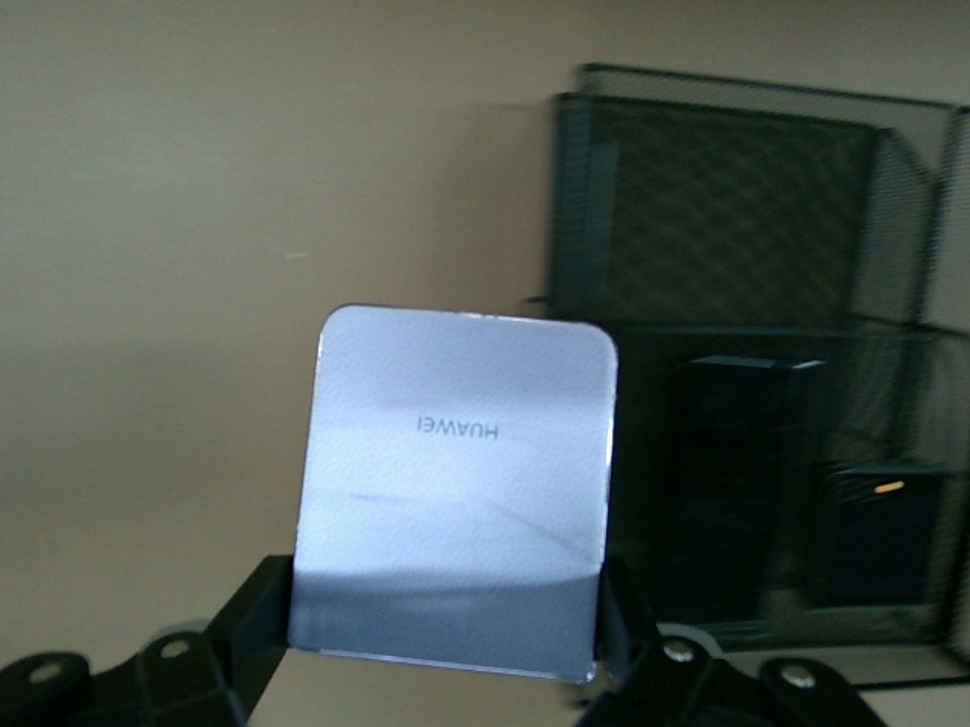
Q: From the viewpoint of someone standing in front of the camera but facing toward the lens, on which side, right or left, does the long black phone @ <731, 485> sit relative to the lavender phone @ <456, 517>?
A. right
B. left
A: B
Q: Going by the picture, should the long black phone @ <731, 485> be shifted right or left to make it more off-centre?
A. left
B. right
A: B
